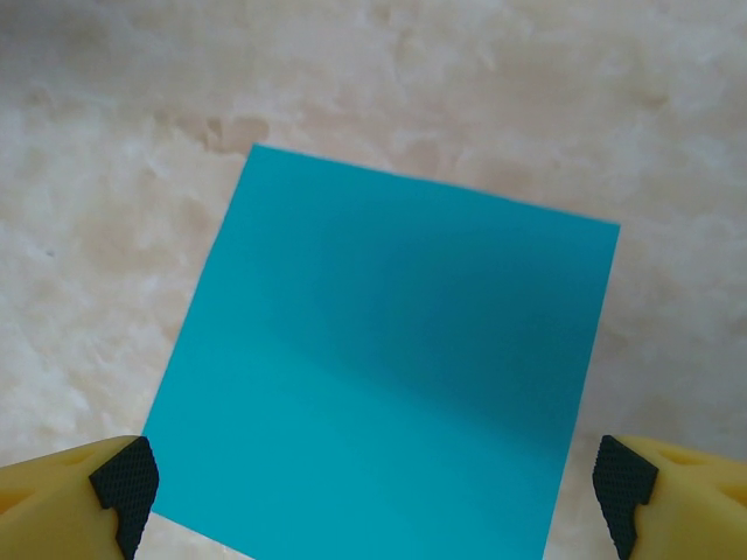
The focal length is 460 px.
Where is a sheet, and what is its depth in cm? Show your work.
Position in the image: (385, 362)
Endpoints: (181, 333), (575, 423)
Apparent size = sqrt((575 - 181)^2 + (423 - 333)^2) = 404 px
True size ≈ 19.5 cm
Depth = focal length * true size / apparent size = 460 * 19.5 / 404 = 22.2 cm
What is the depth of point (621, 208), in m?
0.21
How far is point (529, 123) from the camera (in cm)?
23.3
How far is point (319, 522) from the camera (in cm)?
20.7
